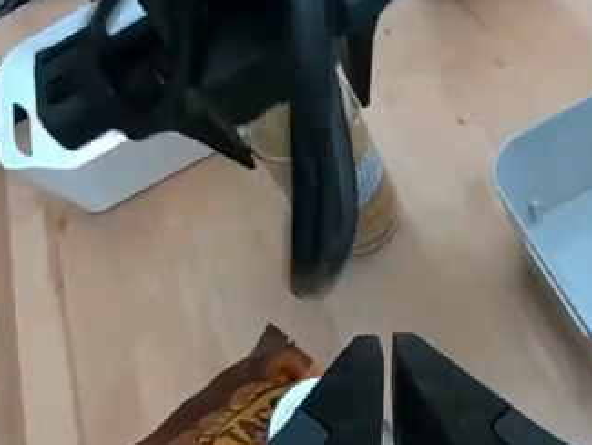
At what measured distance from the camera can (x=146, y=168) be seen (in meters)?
0.460

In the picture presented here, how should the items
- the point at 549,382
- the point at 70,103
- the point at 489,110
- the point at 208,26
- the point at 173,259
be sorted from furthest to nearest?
the point at 173,259, the point at 489,110, the point at 549,382, the point at 70,103, the point at 208,26

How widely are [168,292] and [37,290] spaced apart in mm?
127

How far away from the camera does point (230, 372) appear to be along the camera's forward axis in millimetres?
237

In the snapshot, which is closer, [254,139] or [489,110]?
[254,139]

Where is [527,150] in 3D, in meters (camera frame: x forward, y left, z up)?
(0.289, -0.115, 0.036)

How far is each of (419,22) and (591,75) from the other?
0.136 meters

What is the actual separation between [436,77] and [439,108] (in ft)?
0.092

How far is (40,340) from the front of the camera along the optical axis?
45.0 cm

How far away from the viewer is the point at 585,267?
316mm

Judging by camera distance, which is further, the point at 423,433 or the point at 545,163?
the point at 545,163

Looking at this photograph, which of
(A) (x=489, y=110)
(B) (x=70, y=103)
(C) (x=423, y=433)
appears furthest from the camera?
(A) (x=489, y=110)

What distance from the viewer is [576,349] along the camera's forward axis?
0.299 metres

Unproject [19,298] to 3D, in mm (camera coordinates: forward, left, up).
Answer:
(481, 221, -61)

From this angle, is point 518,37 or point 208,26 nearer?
point 208,26

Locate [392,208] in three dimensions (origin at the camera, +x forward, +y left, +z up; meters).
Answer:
(0.366, -0.061, 0.008)

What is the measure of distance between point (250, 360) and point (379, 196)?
5.68 inches

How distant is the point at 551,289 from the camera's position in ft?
0.893

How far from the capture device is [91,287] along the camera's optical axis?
1.497ft

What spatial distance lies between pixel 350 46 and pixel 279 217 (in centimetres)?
16.7

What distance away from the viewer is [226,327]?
39.1 centimetres

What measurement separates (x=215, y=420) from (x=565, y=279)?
0.202m

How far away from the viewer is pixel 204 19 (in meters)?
0.191
